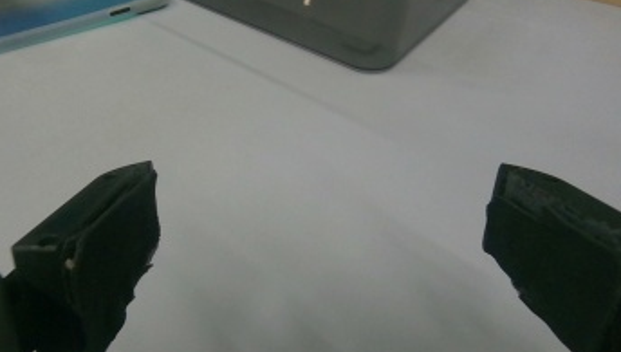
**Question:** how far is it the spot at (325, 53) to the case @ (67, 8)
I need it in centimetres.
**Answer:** Best guess: 21.8 cm.

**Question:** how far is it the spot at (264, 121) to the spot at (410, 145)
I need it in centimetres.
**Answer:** Best guess: 8.1 cm.

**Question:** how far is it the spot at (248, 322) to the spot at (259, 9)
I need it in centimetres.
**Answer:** Best guess: 21.3 cm.

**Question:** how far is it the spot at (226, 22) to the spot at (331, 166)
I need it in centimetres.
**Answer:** Best guess: 16.4 cm.

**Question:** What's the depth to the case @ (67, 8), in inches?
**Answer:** Close to 11.7 in.

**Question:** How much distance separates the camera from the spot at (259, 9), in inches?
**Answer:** Depth: 10.7 in.

